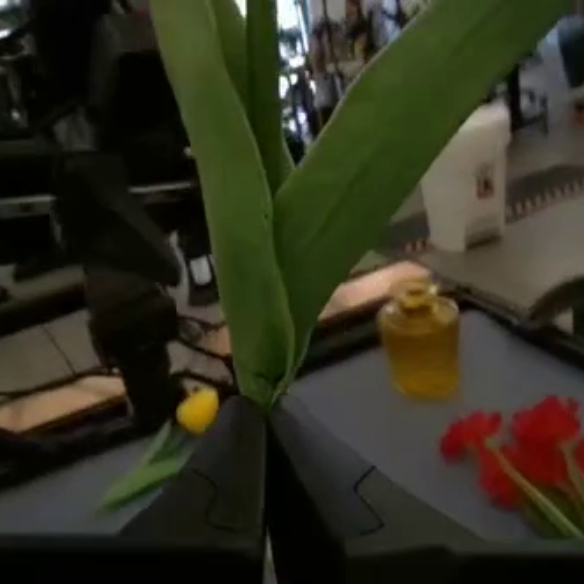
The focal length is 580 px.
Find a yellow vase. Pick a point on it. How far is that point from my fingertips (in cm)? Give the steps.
Where the fingertips would meet: at (266, 416), depth ≈ 10.9 cm
Yellow vase: at (419, 343), depth ≈ 51.0 cm
Forward = object depth − fingertip depth = 51.0 − 10.9 = 40.1 cm
Right of the fingertips ≈ 17.5 cm
Down from the fingertips ≈ 0.3 cm
Total distance = √(forward² + right² + down²) = √(40.1² + 17.5² + 0.3²) = 43.8 cm
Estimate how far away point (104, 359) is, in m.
0.575
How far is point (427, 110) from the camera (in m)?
0.109
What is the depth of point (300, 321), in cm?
11.7
